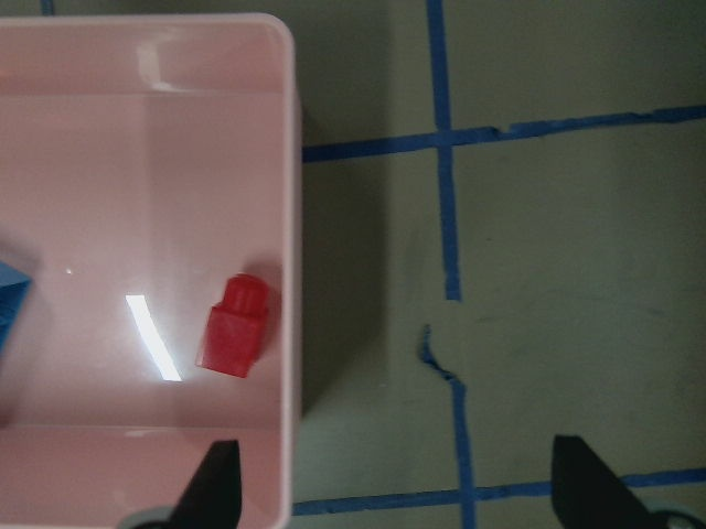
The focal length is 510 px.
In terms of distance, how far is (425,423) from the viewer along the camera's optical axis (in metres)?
0.343

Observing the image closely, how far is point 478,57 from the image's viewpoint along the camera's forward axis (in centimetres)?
31.7

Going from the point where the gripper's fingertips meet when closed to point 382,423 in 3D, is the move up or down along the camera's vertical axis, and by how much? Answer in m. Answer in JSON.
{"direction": "down", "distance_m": 0.050}

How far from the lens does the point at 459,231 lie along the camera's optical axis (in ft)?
1.077

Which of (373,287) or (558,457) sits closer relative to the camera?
(558,457)

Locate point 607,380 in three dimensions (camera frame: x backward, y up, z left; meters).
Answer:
(-0.337, -0.079, -0.164)

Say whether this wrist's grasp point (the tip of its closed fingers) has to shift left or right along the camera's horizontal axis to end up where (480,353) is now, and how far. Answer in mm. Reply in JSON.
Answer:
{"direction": "right", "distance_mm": 69}

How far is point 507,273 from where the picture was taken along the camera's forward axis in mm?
330

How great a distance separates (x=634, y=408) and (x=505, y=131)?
0.202 metres

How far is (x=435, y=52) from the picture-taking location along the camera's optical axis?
317 mm

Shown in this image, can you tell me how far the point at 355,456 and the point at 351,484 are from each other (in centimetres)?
2.0

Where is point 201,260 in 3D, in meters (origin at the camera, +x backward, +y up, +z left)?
(-0.331, 0.000, 0.103)

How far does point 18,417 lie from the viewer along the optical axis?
0.346m

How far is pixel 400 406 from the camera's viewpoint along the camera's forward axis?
0.342 m

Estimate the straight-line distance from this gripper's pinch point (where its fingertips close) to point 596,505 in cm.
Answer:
6.1

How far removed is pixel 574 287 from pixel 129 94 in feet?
1.014

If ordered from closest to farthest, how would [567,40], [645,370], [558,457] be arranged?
[558,457] → [567,40] → [645,370]

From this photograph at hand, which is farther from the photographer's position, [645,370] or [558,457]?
[645,370]

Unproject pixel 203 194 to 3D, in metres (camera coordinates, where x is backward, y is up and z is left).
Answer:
(-0.325, 0.042, 0.100)

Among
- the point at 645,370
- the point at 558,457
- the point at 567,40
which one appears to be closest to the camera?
the point at 558,457

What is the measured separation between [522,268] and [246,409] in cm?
20.5

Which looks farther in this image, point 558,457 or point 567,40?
point 567,40

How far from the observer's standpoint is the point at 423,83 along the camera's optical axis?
31.9 centimetres

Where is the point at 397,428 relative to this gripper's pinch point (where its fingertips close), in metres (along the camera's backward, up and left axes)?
(-0.184, -0.053, -0.015)

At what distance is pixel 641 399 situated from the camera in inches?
13.28

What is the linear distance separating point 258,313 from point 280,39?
0.160m

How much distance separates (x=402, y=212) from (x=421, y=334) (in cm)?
8.2
